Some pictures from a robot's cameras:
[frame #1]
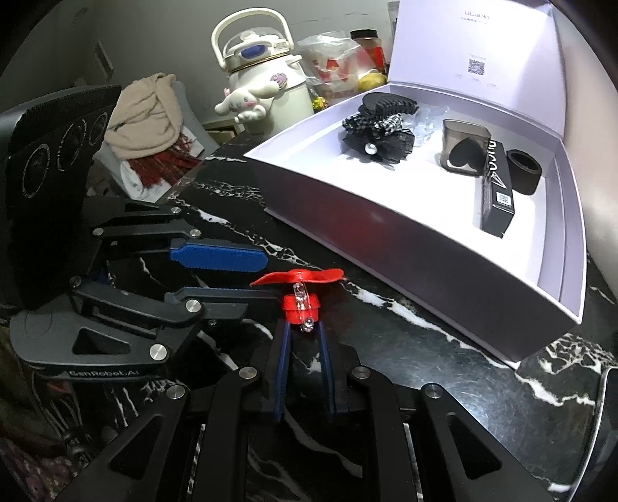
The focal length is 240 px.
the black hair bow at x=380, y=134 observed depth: 18.7 cm
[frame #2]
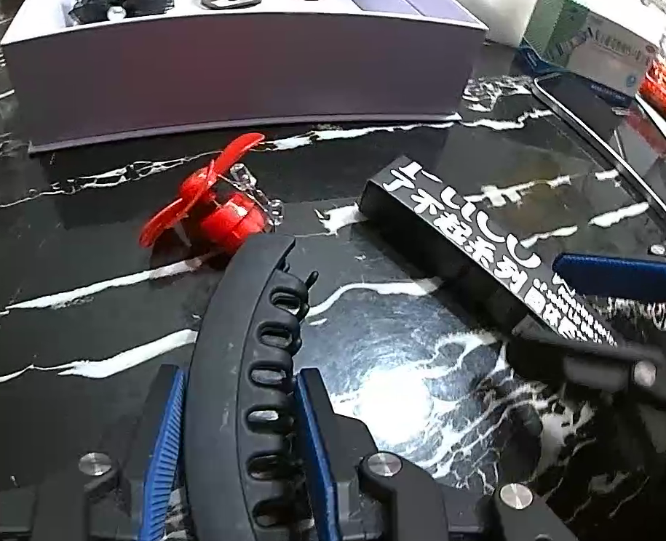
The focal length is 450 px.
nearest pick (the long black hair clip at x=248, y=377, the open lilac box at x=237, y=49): the long black hair clip
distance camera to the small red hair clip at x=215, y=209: 14.0 cm
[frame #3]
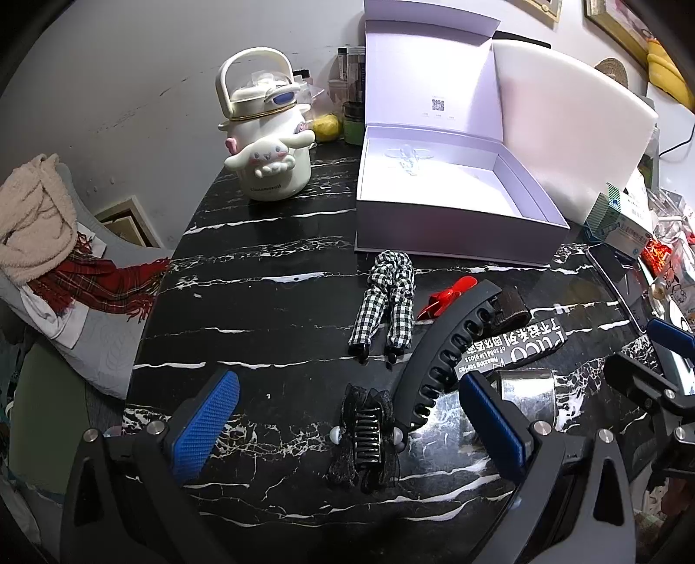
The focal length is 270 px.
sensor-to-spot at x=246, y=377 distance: 18.3 cm
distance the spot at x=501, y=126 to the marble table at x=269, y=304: 42.6 cm
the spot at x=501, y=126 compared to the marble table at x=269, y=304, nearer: the marble table at x=269, y=304
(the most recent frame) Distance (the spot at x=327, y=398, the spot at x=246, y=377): 6.3 cm
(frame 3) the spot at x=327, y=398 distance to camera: 17.3 cm
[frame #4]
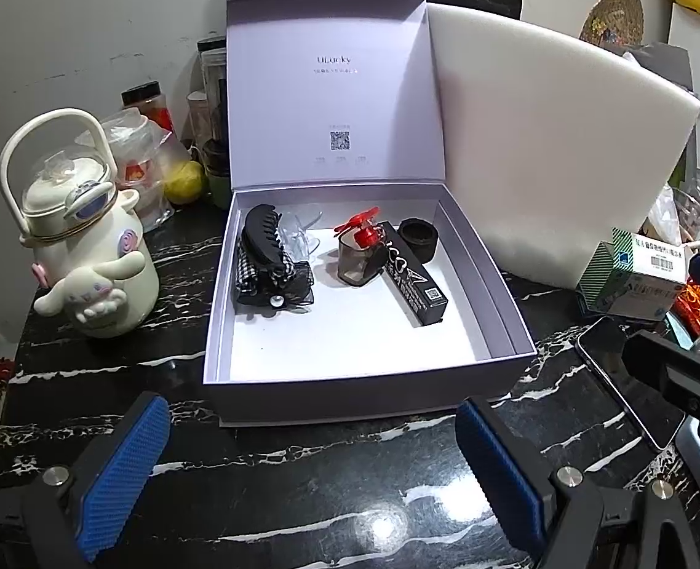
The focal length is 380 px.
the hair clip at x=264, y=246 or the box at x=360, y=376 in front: the box
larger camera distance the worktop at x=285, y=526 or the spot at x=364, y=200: the spot at x=364, y=200
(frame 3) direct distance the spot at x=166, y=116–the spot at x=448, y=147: 66.8 cm
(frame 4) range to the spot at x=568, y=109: 25.5 cm
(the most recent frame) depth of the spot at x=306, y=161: 36.1 cm
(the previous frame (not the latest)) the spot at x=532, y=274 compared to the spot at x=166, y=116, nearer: the spot at x=532, y=274
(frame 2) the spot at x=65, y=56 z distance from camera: 13.6 cm
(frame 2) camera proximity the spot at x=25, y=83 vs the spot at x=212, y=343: the spot at x=212, y=343
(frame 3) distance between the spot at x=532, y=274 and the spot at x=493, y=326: 12.0 cm
